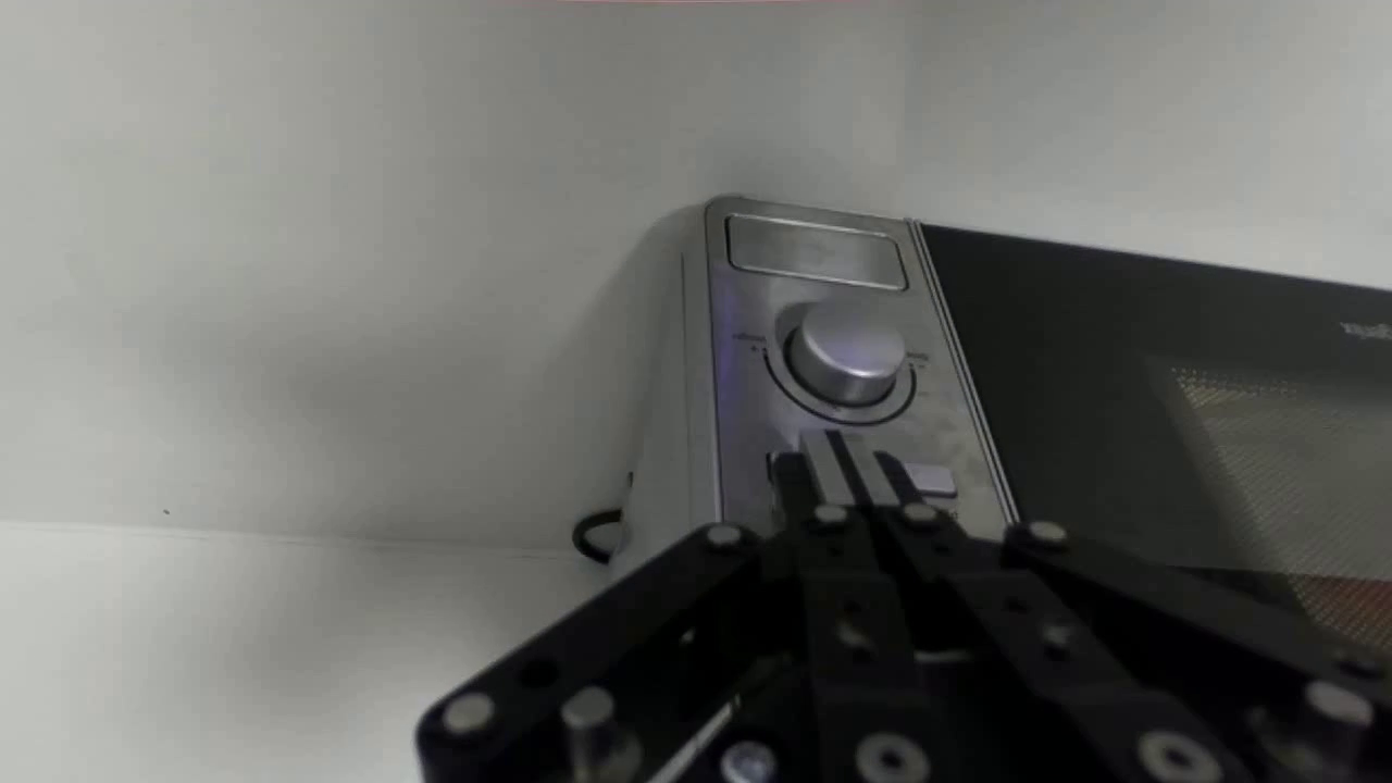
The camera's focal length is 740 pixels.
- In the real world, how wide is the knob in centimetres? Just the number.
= 2.9
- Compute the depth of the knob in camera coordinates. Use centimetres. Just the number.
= 20.3
